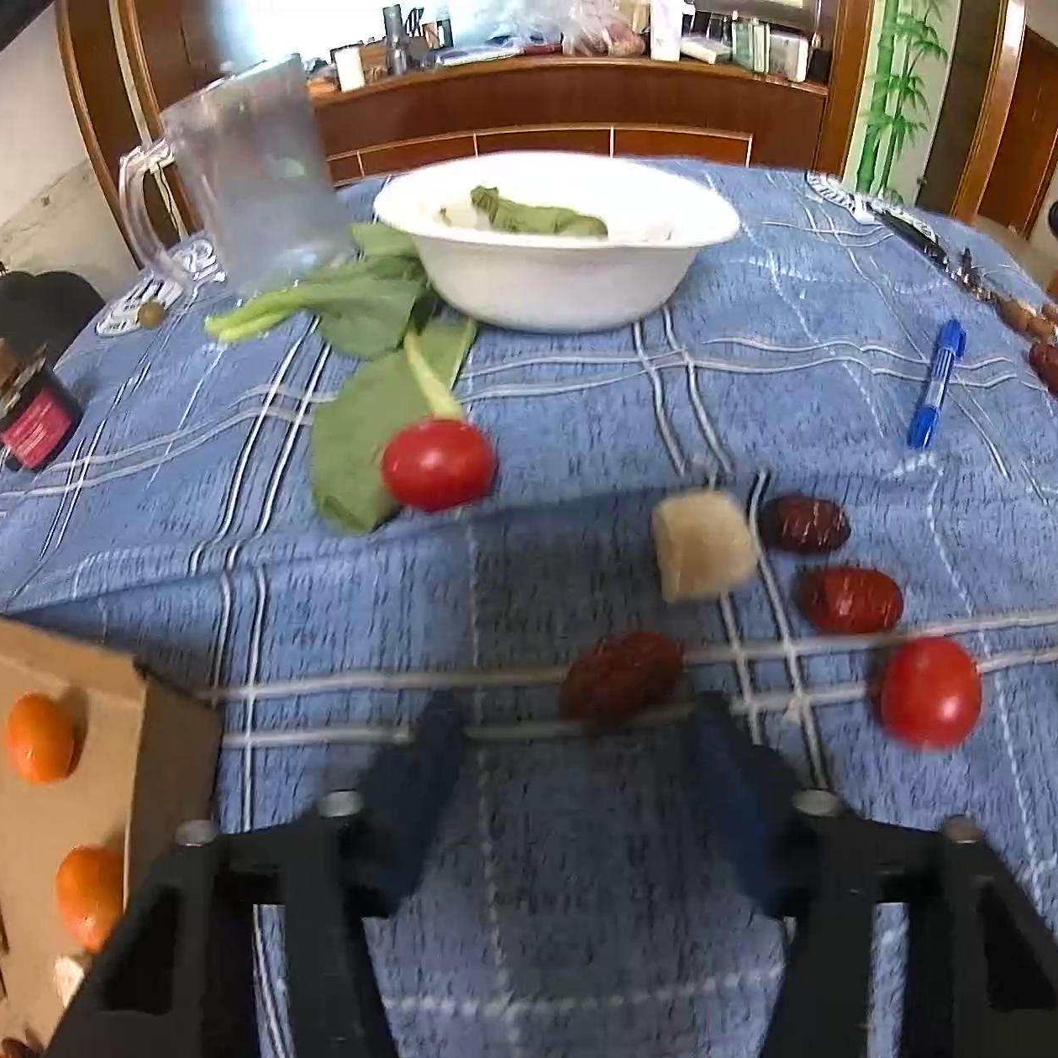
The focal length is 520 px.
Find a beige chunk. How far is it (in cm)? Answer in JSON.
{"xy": [704, 540], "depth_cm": 12.2}
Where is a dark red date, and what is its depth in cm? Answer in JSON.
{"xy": [802, 525], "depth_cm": 13.7}
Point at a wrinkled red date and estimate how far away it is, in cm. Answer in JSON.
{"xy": [839, 597], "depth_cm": 12.5}
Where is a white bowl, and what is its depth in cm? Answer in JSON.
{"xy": [522, 282], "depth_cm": 16.6}
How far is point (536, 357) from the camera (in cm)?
19.1
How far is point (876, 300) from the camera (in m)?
0.224
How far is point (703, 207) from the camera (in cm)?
18.5
